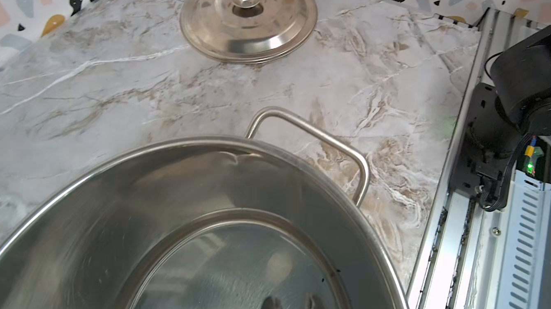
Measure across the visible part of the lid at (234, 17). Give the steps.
Physical size ≈ 25.9 cm
Edge pixels: (180, 17), (317, 17)
Size in the image = 317 - 180 = 137 px
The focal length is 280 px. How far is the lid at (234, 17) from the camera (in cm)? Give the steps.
Depth = focal length * physical size / size in the image = 280 * 25.9 / 137 = 52.9 cm
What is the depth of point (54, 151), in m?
0.388
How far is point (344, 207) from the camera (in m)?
0.188
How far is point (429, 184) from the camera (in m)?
0.383
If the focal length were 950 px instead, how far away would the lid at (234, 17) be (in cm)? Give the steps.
Depth = focal length * physical size / size in the image = 950 * 25.9 / 137 = 179.6 cm
